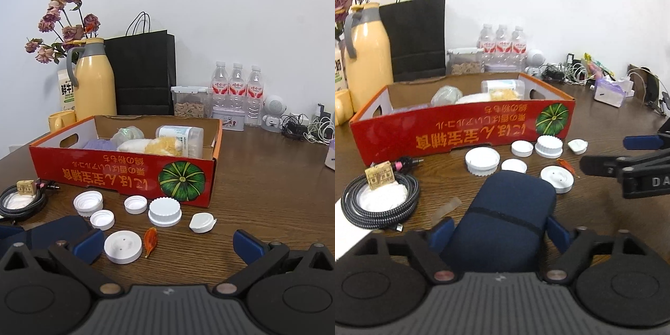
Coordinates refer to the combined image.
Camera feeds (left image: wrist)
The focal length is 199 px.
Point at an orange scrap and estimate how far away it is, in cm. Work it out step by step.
Pixel: (151, 238)
Edge pixels: (150, 227), (150, 254)
Apparent span = 254 - 227 = 27 px
True span ≈ 2.9 cm
Distance from the camera = focal length × true span / apparent span = 199 × 2.9 / 27 = 21.4 cm
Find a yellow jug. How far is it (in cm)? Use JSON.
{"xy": [94, 80], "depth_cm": 49.8}
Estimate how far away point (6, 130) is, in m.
1.01
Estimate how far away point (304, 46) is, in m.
0.46
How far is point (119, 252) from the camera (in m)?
0.18
